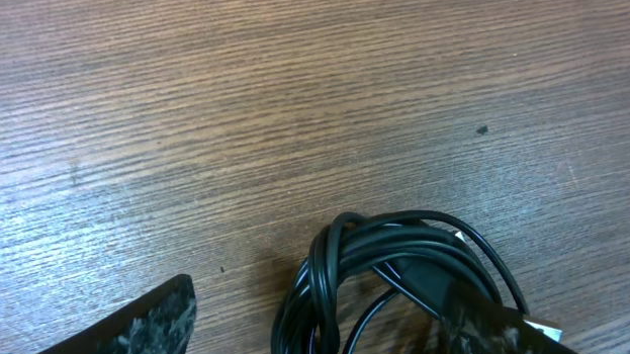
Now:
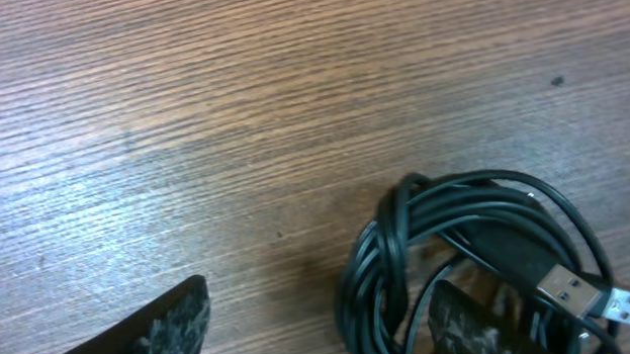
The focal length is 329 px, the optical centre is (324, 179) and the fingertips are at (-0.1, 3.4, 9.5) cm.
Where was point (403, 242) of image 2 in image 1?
[332, 278]
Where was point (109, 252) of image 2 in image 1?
[44, 288]
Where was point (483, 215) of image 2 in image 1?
[412, 253]
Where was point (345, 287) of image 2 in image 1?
[280, 320]
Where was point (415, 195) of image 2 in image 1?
[347, 232]
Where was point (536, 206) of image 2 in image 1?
[459, 245]
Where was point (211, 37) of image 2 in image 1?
[165, 80]
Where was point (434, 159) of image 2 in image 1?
[373, 198]
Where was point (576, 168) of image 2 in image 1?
[502, 208]
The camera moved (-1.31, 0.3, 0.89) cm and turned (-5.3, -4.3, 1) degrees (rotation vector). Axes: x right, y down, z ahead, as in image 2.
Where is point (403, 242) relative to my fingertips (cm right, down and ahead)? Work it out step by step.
Same point in image 1: (332, 278)
Lens distortion: small
Without the rotation = (332, 278) rotated by (5.3, 4.3, -1) degrees = (358, 246)
Shift in x = 358 - 403 = -45 px
Pixels from centre = 358 - 324 = 34 px
Depth = (focal length * move right - pixels from centre * move ahead) / shift = (329 * (-1.31) - 34 * 0.89) / (-45) = (-430.99 - 30.26) / (-45) = -461.25 / (-45) = 10.2 cm
Right of the camera = (x - centre x) * depth / focal length = (403 - 324) * 10.2 / 329 = 2.4 cm
Down from the camera = (y - centre y) * depth / focal length = (242 - 179) * 10.2 / 329 = 2.0 cm
From the fingertips = (right, down, depth) - fingertips = (2.4, 2.0, 10.2) - (-0.1, 3.4, 9.5) = (2.5, -1.4, 0.7) cm
Would closing now pinch that exact spot? maybe
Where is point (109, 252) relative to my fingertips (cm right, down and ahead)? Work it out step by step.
Same point in image 1: (44, 288)
Lens distortion: small
Without the rotation = (44, 288) rotated by (5.3, 4.3, -1) degrees = (92, 254)
Shift in x = 92 - 109 = -17 px
Pixels from centre = 92 - 324 = -232 px
Depth = (focal length * move right - pixels from centre * move ahead) / shift = (329 * (-1.31) - (-232) * 0.89) / (-17) = (-430.99 - (-206.48)) / (-17) = -224.51 / (-17) = 13.2 cm
Right of the camera = (x - centre x) * depth / focal length = (109 - 324) * 13.2 / 329 = -8.6 cm
Down from the camera = (y - centre y) * depth / focal length = (252 - 179) * 13.2 / 329 = 2.9 cm
From the fingertips = (right, down, depth) - fingertips = (-8.6, 2.9, 13.2) - (-0.1, 3.4, 9.5) = (-8.5, -0.5, 3.7) cm
Would closing now pinch that exact spot? no
